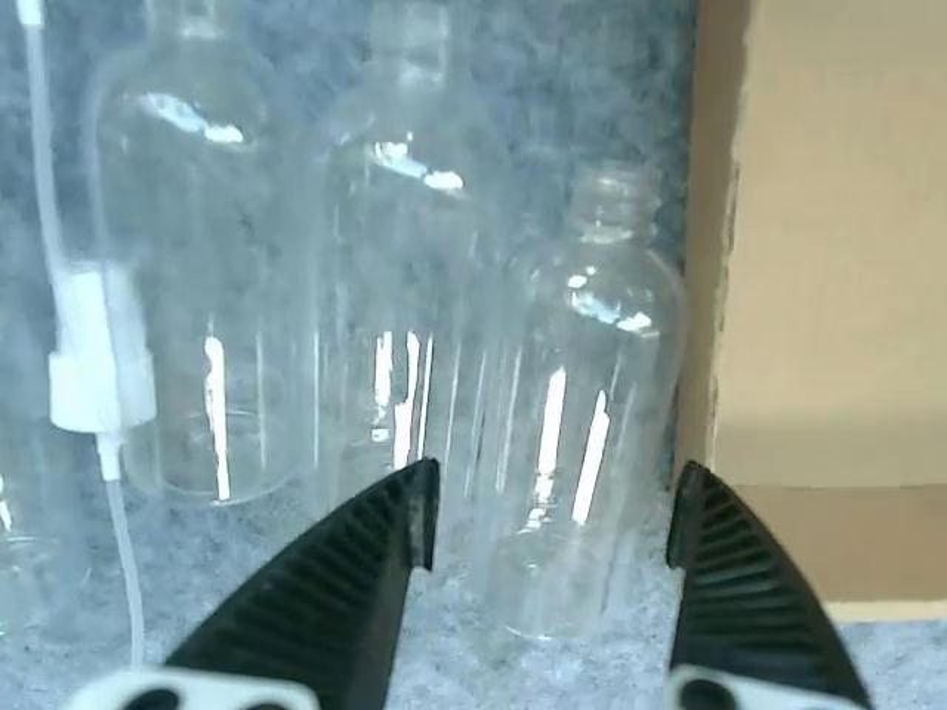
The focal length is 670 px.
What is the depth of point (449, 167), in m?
0.15
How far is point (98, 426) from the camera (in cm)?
17.1
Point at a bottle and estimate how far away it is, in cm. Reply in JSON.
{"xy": [594, 329], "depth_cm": 16.9}
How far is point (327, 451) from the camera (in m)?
0.19
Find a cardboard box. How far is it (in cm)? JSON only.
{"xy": [814, 388], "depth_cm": 17.2}
